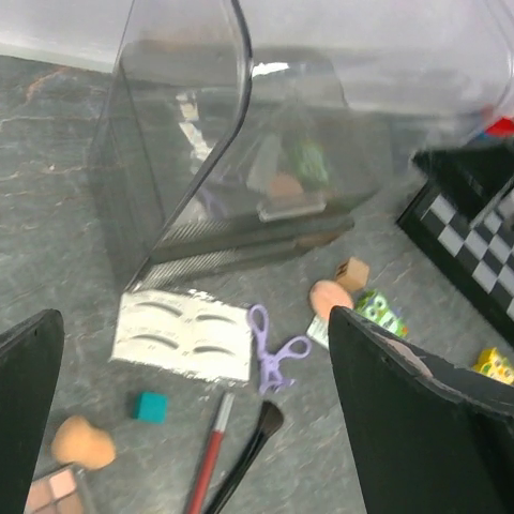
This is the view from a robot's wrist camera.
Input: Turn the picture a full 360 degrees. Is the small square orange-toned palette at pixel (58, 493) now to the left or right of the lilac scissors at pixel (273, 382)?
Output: left
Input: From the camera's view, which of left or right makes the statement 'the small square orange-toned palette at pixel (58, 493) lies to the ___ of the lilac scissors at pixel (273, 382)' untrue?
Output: right
